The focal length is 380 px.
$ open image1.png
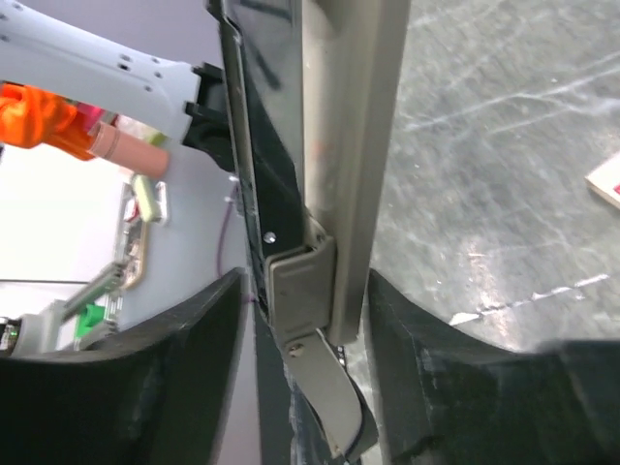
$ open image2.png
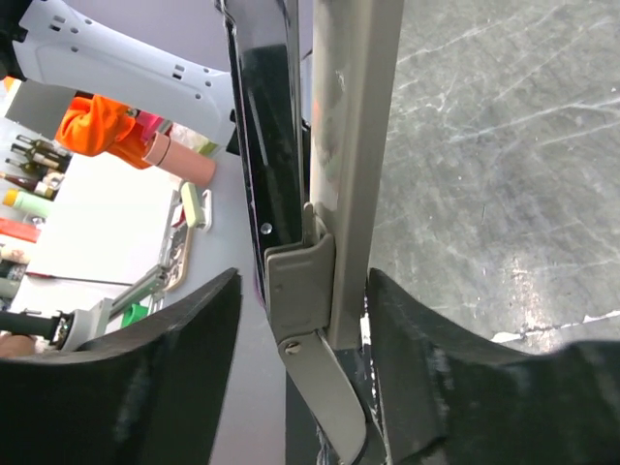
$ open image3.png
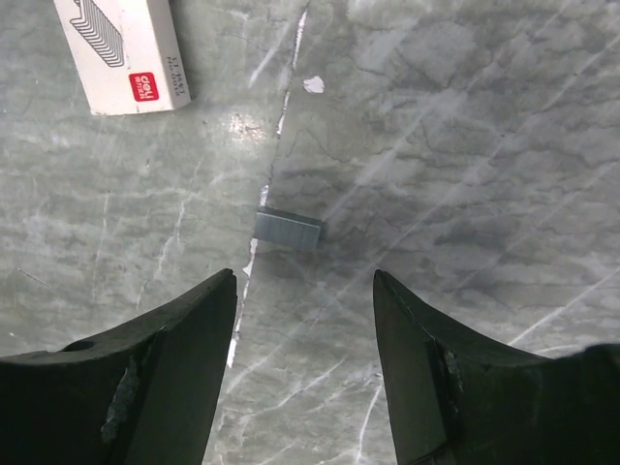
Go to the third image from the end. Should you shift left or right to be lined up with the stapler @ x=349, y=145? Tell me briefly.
Easy: right.
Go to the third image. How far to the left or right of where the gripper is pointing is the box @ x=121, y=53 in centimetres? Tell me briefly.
About 5.5 centimetres left.
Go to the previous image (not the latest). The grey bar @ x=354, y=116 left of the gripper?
No
